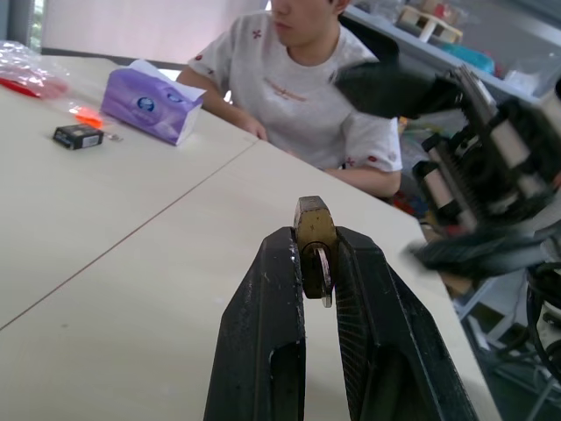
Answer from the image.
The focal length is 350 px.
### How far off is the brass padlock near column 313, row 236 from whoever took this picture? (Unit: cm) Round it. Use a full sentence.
The estimated depth of the brass padlock near column 313, row 236 from the camera is 9 cm.

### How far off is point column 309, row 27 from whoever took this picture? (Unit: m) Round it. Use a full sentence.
From the viewpoint of this photo, point column 309, row 27 is 0.78 m away.

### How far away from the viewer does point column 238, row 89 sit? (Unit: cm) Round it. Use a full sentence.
In camera coordinates, point column 238, row 89 has a depth of 92 cm.

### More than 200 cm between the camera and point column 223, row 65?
No

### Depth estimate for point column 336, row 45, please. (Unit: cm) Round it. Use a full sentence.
The camera is separated from point column 336, row 45 by 83 cm.

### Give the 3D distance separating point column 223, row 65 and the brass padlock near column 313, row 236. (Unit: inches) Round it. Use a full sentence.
Taking depth into account, point column 223, row 65 and the brass padlock near column 313, row 236 are 37 in apart.

